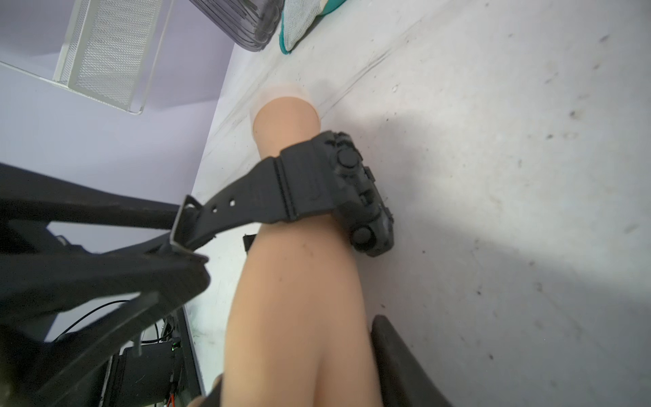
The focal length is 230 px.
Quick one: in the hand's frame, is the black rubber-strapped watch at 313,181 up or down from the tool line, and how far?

up: 57 millimetres

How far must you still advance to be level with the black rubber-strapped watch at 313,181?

12 millimetres

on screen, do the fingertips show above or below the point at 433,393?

above

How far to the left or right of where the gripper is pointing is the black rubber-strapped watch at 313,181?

left: 4 millimetres

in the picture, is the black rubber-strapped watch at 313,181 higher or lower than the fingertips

higher

